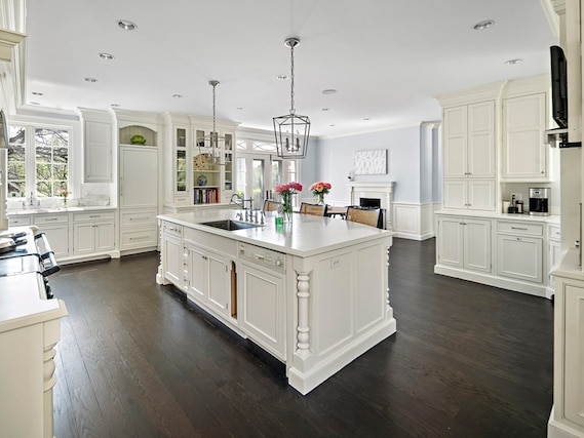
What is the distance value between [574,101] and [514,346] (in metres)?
1.97

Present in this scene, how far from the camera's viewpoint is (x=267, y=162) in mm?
8379

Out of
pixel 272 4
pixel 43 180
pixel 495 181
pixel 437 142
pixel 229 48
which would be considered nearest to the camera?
pixel 272 4

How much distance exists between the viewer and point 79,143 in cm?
582

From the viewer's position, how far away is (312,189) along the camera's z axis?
607cm

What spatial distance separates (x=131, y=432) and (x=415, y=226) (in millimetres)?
7032

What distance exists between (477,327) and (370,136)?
6118mm

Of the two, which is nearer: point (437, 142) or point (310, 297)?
point (310, 297)

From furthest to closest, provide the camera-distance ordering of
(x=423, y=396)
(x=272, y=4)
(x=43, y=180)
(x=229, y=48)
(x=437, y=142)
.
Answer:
(x=437, y=142)
(x=43, y=180)
(x=229, y=48)
(x=272, y=4)
(x=423, y=396)

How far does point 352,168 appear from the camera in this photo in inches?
344

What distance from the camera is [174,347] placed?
262 cm

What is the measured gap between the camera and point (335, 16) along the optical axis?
8.76ft

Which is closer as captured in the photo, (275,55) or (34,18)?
(34,18)

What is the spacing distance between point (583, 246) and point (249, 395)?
76.3 inches

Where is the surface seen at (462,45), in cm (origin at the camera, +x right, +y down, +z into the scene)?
(166, -169, 328)

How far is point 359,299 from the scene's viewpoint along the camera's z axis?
2.56m

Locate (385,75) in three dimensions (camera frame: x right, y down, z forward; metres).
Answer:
(1.15, -1.78, 4.11)

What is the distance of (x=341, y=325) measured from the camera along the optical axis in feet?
7.80

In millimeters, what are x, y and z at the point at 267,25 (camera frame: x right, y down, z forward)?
(-211, -1642, 2769)

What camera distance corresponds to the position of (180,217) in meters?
3.88

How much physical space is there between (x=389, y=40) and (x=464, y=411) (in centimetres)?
303

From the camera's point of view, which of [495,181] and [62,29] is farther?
[495,181]

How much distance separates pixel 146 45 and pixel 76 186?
12.8 feet
